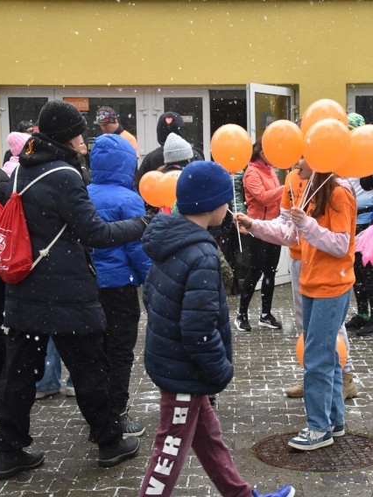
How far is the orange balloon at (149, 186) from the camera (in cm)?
539.1
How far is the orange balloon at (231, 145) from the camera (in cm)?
536.7
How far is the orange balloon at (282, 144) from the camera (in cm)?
507.0
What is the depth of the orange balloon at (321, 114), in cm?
511.3
